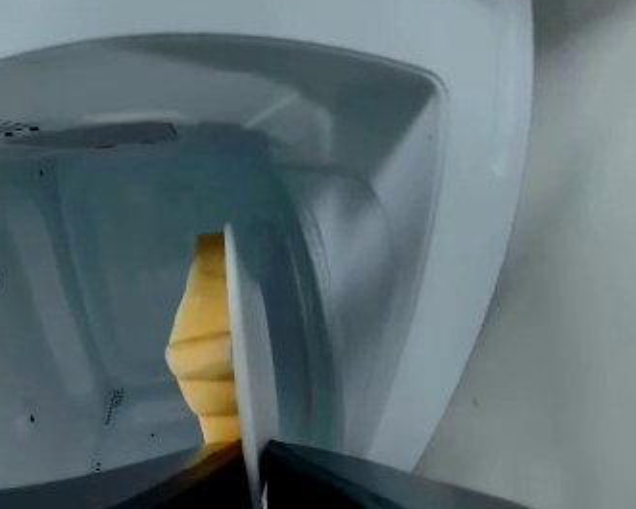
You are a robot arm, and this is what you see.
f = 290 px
Question: What distance separates the thin white plate at [243, 342] from the camera?
Answer: That's 9.1 centimeters.

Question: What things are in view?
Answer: A thin white plate, a ridged yellow item, dark gripper fingers and a pale cavity with small vent holes.

Question: Report the depth value at the food at [202, 350].
Answer: About 8.9 centimeters from the camera.

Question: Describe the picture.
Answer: A gripper holds a thin white plate, seen edge-on with a ridged yellow item against it, in front of a pale, open cavity that looks like the inside of an appliance.

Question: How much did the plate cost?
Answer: Can't tell from the photo.

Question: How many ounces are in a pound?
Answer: There are 16 ounces in a pound.

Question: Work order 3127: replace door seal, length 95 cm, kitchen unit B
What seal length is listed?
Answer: 95 cm

